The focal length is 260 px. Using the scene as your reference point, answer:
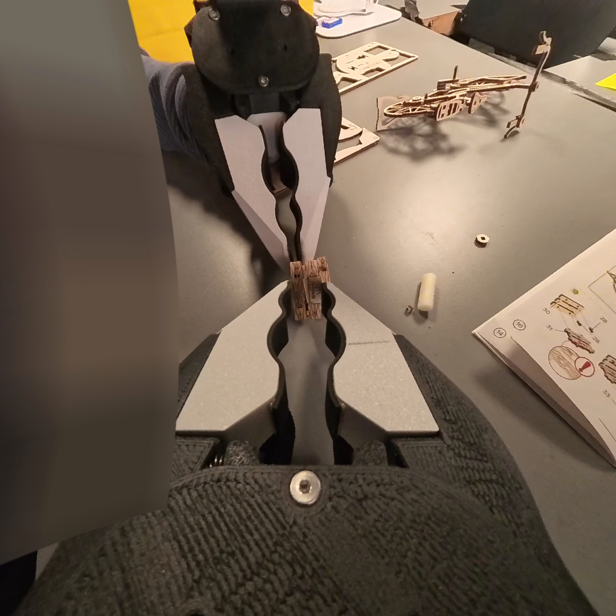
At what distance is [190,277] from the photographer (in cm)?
20.6

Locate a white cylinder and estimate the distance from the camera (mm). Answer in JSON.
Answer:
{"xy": [427, 292], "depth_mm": 176}

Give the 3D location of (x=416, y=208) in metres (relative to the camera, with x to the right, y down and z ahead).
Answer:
(0.096, -0.089, 0.229)

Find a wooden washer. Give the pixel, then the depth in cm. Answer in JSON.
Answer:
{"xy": [481, 240], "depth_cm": 20.3}

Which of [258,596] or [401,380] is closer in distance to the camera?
[258,596]

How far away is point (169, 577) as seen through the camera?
0.040 meters

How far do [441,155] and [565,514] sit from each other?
29.2cm

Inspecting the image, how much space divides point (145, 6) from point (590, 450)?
1.968 ft

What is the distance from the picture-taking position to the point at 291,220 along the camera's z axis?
232 mm

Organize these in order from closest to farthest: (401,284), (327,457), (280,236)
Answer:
(327,457) < (280,236) < (401,284)

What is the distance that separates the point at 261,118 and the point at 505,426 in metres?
0.237

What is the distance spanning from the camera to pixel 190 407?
0.070 m

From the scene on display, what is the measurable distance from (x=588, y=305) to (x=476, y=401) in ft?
0.285

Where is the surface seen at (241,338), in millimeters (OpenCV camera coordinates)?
(-24, 11, 94)

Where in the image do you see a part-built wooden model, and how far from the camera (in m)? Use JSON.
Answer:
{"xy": [450, 100], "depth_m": 0.243}

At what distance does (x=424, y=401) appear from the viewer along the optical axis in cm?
7.1

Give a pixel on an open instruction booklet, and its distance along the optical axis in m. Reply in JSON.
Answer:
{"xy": [566, 333], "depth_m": 0.145}

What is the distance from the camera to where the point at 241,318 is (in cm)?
10.4

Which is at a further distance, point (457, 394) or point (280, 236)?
point (280, 236)

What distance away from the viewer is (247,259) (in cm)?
21.2

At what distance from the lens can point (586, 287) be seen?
0.155 metres
